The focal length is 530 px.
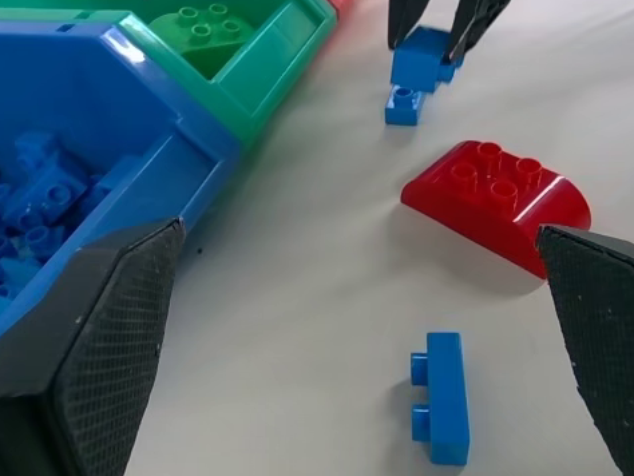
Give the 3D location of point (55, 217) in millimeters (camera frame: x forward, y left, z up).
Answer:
(212, 105, 8)

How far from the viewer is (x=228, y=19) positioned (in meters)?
0.271

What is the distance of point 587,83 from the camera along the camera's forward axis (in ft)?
0.854

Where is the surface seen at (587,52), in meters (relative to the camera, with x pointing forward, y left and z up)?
(0.280, -0.149, 0.102)

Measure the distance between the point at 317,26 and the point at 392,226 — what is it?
13.0 centimetres

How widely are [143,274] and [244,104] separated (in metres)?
0.152

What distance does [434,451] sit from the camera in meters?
0.141

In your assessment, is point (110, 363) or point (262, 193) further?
point (262, 193)

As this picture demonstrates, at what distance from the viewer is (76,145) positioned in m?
0.227

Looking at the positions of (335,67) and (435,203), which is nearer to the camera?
(435,203)

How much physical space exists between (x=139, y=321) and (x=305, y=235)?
0.450 feet

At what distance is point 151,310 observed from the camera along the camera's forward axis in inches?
3.34

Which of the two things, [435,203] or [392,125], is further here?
[392,125]

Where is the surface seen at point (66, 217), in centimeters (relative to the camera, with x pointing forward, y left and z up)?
(21.5, 10.2, 0.9)

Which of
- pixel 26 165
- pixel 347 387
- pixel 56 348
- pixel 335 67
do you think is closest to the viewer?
pixel 56 348

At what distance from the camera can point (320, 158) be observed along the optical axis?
0.247m

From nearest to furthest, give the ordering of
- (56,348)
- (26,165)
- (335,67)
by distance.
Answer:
(56,348)
(26,165)
(335,67)

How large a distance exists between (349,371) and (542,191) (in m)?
0.093

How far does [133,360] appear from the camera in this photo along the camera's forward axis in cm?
7.6

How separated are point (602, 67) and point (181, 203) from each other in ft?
0.745

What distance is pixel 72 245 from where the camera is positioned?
159 mm

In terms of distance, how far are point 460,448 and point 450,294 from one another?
59mm

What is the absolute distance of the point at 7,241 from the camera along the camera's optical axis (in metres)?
0.207
